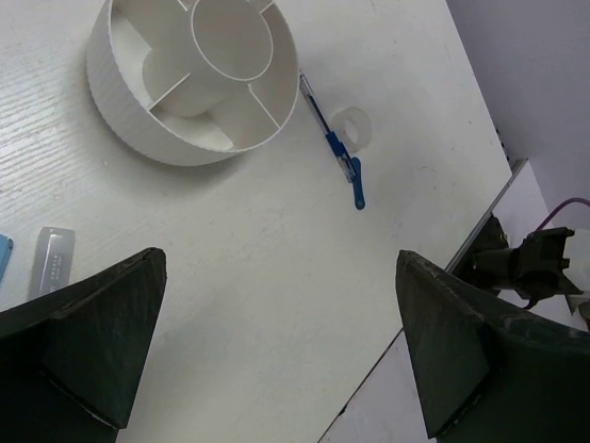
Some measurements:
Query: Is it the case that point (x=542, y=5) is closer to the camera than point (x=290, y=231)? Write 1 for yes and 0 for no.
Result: 0
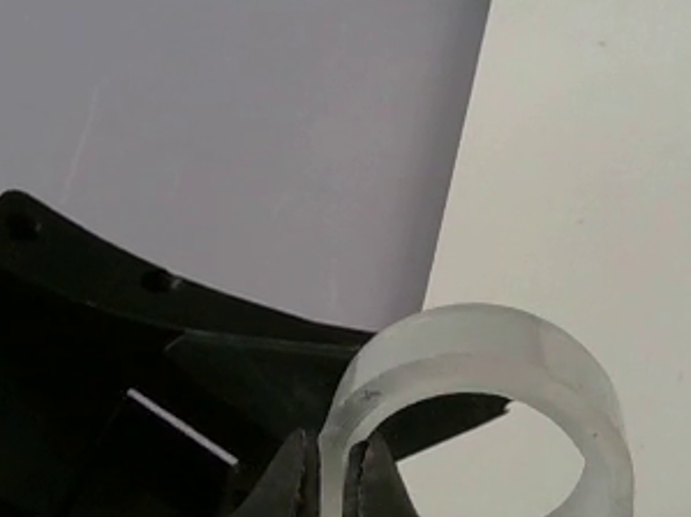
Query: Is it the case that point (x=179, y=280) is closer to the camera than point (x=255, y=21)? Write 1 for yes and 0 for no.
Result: 1
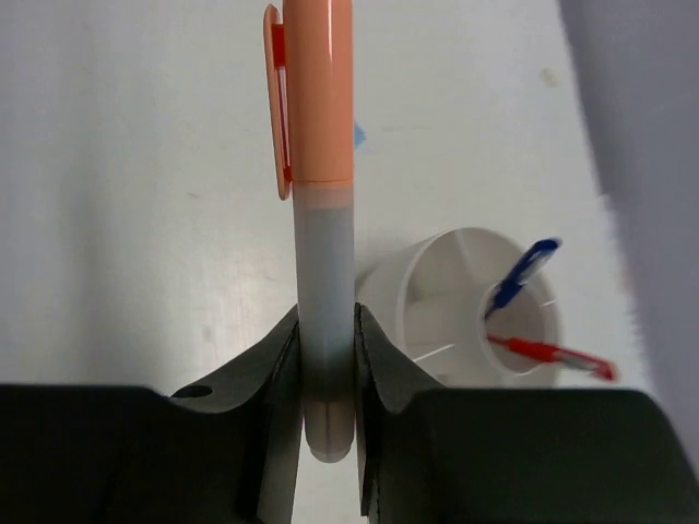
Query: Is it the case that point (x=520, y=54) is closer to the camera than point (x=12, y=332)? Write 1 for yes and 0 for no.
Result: 0
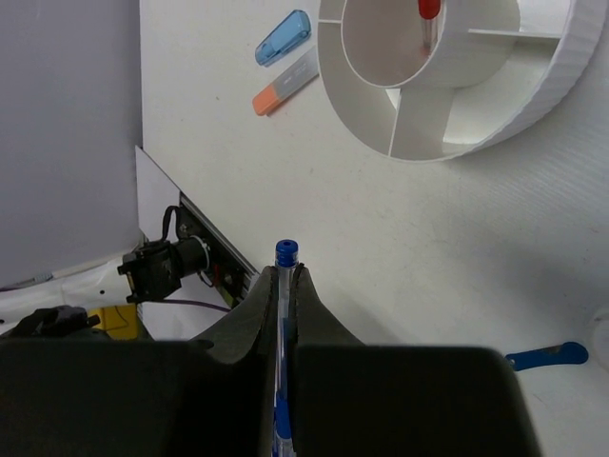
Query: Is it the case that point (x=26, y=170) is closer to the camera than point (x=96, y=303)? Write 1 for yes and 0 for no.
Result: 0
